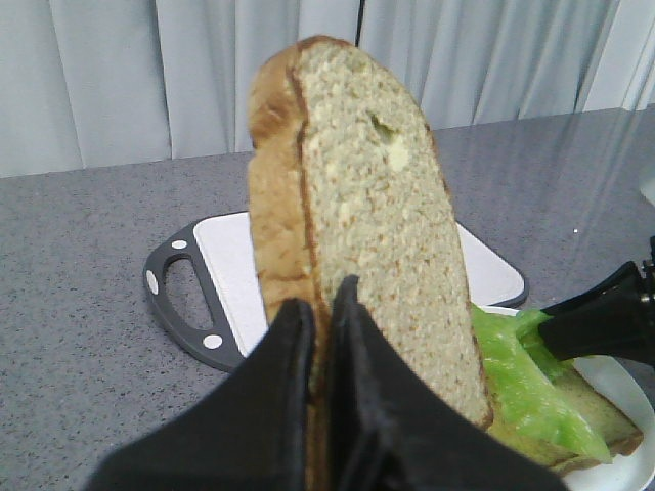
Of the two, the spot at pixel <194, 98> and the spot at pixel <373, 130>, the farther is the spot at pixel <194, 98>.
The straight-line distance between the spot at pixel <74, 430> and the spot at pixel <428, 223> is 296 mm.
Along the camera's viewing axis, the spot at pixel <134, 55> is 628 mm out.
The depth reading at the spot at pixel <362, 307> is 116 mm.
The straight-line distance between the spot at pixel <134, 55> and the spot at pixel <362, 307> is 613 mm.
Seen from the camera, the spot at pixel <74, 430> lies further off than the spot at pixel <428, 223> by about 151 mm.
